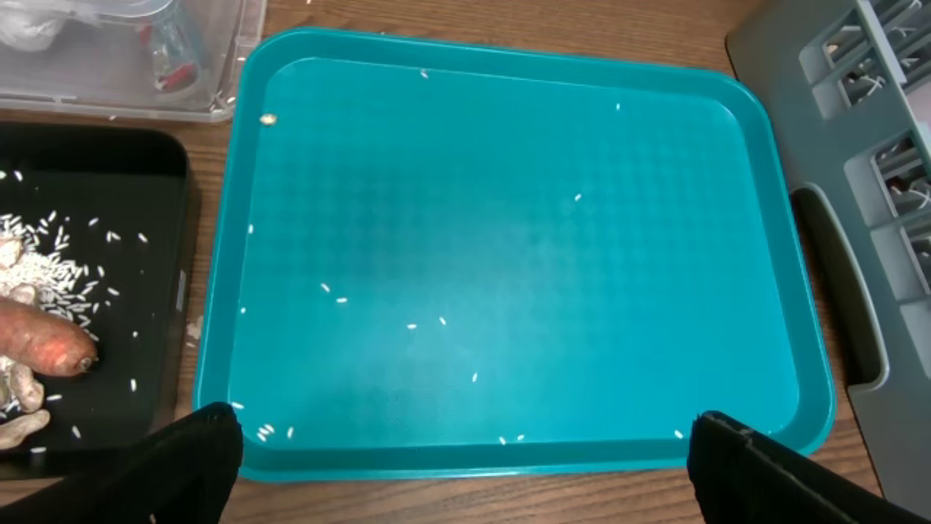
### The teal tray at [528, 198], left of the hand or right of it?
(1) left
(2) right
(2) right

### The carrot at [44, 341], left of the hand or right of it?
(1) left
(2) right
(1) left

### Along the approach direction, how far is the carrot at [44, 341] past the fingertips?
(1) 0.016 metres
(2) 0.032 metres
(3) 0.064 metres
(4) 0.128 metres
(4) 0.128 metres

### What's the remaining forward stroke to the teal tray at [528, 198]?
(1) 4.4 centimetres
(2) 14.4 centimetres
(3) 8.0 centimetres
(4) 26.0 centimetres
(4) 26.0 centimetres

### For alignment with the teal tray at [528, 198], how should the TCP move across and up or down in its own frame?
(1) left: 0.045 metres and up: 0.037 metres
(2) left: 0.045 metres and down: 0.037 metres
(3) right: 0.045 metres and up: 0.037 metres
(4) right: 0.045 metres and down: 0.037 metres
(4) right: 0.045 metres and down: 0.037 metres

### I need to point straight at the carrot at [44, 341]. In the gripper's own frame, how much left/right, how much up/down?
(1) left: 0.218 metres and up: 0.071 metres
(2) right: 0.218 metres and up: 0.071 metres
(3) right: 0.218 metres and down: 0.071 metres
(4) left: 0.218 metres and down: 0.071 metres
(4) left: 0.218 metres and down: 0.071 metres

